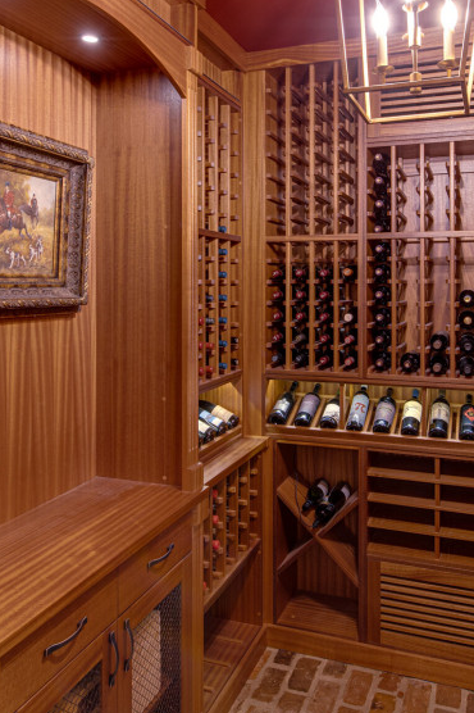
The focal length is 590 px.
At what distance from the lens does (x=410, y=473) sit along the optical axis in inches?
107

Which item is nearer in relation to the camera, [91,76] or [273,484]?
[91,76]

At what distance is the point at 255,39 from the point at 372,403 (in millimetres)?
1859

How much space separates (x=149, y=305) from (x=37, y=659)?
1.14 metres

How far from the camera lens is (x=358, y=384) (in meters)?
2.89

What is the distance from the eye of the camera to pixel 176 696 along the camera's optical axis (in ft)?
7.30

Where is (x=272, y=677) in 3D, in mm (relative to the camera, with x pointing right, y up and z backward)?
(171, -1422, -2828)

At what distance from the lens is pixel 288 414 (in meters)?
2.99

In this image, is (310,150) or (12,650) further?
(310,150)

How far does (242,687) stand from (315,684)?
0.32 meters

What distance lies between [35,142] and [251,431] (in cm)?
172

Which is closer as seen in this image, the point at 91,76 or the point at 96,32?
the point at 96,32

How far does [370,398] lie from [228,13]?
1.92m

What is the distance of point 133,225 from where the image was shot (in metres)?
2.21

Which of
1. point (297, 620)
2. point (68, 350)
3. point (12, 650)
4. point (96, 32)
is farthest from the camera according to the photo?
point (297, 620)

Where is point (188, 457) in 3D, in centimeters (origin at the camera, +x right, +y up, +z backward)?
(-17, -36, -224)

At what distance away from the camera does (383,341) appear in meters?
2.75

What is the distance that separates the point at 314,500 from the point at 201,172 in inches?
66.2

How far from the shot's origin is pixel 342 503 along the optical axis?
2.94 m

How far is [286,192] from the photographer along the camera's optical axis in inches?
112

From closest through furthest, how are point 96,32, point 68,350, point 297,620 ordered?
point 96,32 → point 68,350 → point 297,620

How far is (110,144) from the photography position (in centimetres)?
221

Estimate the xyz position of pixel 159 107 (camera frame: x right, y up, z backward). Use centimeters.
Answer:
(-28, 92, -211)
